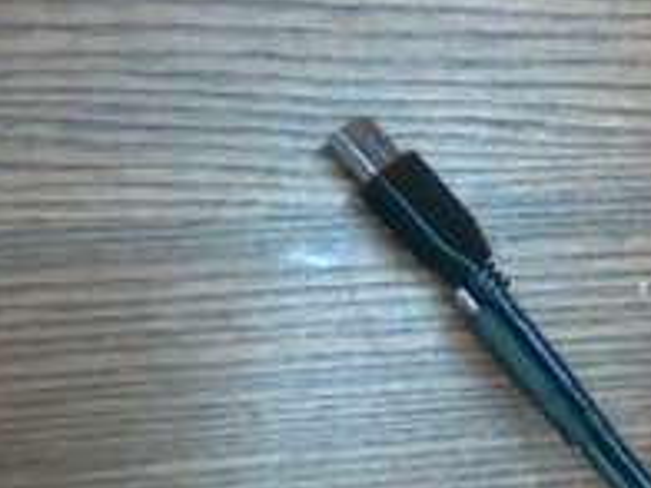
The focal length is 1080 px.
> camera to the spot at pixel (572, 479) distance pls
23.7 cm
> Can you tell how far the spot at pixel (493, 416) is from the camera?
23.6 cm
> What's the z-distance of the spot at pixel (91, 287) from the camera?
22.9 cm
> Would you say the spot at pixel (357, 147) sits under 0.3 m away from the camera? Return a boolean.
true
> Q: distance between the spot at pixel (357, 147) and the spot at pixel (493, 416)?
6.6 cm
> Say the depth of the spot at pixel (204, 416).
22.9 cm
